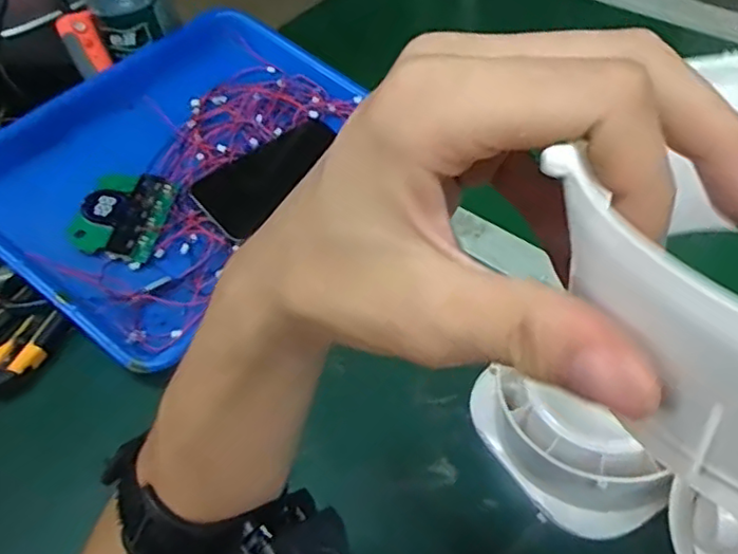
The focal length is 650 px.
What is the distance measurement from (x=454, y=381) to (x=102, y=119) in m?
0.40

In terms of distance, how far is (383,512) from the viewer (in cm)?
40.3

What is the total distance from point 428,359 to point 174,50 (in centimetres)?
56.7

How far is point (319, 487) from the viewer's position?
410mm

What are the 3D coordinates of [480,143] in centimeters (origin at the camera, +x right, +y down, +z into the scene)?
(2.4, -2.9, 14.0)

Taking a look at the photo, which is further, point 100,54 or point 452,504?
point 100,54

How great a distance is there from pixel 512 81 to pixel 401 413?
0.33 m

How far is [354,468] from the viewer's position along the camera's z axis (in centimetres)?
41.8

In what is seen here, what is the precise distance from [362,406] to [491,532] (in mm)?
115

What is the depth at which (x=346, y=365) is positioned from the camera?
455mm

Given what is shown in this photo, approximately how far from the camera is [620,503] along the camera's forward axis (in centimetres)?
37.9

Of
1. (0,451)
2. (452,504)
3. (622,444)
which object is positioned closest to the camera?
(622,444)

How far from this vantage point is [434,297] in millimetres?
148

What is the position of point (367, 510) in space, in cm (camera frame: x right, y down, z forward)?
(0.0, 14.4, 40.4)

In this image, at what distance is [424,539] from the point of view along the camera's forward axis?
0.39 meters

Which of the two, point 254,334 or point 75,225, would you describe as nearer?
point 254,334

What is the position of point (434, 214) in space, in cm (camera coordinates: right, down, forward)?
(1.6, -1.5, 15.3)

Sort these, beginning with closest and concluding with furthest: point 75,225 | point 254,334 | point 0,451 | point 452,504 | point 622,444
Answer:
point 254,334, point 622,444, point 452,504, point 0,451, point 75,225

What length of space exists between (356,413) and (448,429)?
0.205ft

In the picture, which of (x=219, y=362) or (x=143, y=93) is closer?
(x=219, y=362)

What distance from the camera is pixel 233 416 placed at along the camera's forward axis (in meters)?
0.23

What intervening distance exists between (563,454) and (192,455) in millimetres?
222

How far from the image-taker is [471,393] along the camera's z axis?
0.44m
